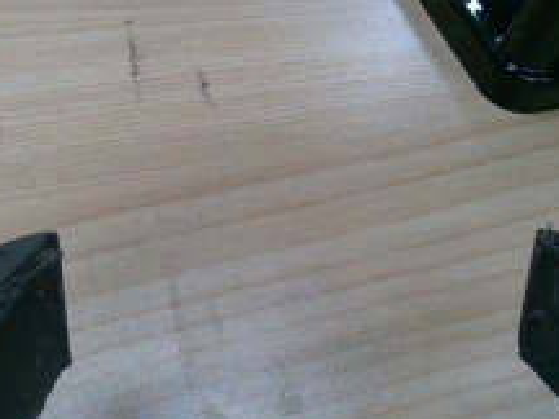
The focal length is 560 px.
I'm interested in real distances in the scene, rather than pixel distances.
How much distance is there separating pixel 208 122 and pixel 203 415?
86 millimetres

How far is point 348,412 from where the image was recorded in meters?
0.122

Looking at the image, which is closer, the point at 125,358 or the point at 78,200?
the point at 125,358

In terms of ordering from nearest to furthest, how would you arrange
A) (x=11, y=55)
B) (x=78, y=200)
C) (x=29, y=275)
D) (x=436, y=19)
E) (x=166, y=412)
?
(x=29, y=275) < (x=166, y=412) < (x=78, y=200) < (x=11, y=55) < (x=436, y=19)

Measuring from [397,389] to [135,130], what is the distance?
3.96 inches

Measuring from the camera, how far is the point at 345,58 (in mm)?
189

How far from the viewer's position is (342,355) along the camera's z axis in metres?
0.129

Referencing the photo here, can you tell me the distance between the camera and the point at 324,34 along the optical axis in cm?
19.5

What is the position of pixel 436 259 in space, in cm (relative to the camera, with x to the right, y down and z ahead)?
(4.0, 1.3, 14.7)

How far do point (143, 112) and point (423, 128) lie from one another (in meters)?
0.084

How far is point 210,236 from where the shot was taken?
145mm

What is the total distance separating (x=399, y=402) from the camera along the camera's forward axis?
12.4 cm

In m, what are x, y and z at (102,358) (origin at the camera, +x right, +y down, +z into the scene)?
(-0.040, 0.034, 0.124)

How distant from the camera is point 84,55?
18.0cm

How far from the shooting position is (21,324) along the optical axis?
2.97 inches

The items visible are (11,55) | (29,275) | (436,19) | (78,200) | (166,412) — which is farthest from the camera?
(436,19)

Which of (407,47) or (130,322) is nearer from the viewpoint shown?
(130,322)

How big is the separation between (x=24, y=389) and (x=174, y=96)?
0.114m

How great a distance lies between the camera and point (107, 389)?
0.393ft

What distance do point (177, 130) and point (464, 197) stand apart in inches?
3.29

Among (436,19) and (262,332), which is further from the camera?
(436,19)

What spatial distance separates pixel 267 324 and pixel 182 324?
20mm

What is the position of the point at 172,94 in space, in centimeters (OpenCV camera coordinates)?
(-3.4, -3.6, 17.3)
